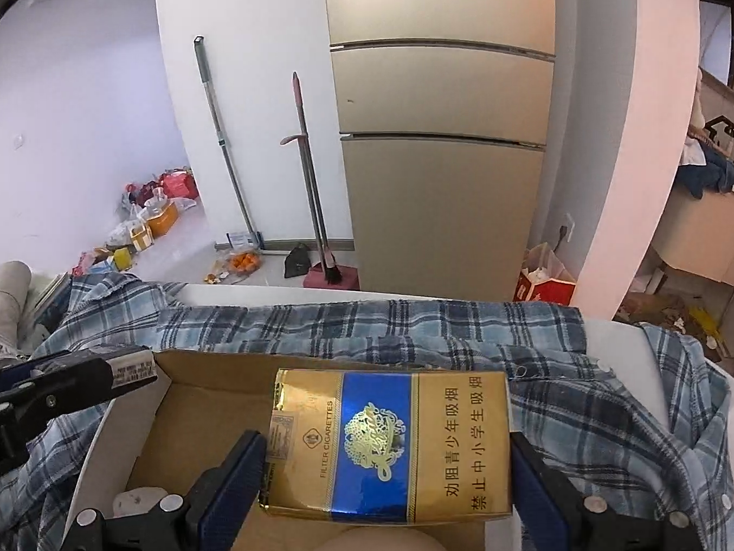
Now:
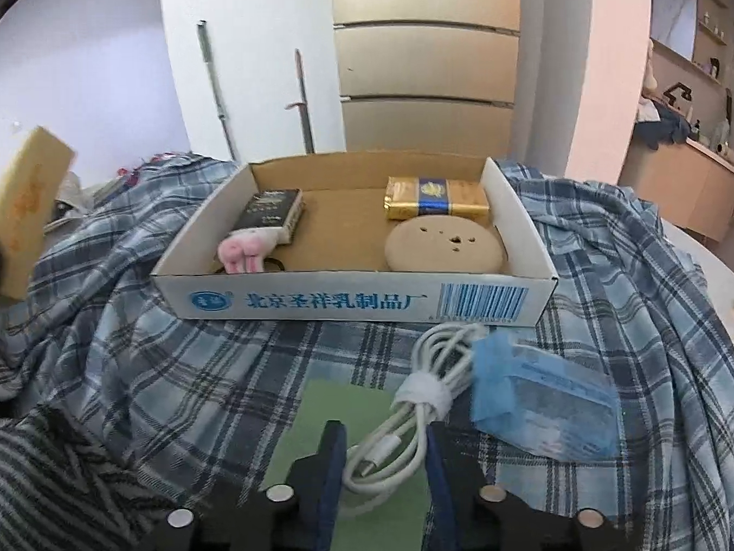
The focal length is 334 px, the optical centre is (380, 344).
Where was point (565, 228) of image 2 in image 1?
hidden
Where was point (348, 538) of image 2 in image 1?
out of view
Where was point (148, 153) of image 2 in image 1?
[159, 169]
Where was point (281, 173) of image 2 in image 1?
[188, 367]
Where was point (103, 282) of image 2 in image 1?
[30, 503]
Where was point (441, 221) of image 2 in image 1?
[388, 544]
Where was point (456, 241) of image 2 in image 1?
out of view
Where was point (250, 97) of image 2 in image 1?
[251, 122]
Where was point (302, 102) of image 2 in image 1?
[302, 135]
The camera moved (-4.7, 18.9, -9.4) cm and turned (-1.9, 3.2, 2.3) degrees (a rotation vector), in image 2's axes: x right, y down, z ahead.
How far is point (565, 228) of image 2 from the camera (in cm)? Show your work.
Same point in image 1: hidden, so can't triangulate
Depth by eye ≈ 25.8 cm
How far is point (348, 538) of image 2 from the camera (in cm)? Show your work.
Same point in image 1: out of view, so can't triangulate
Depth by eye ≈ 11.4 cm
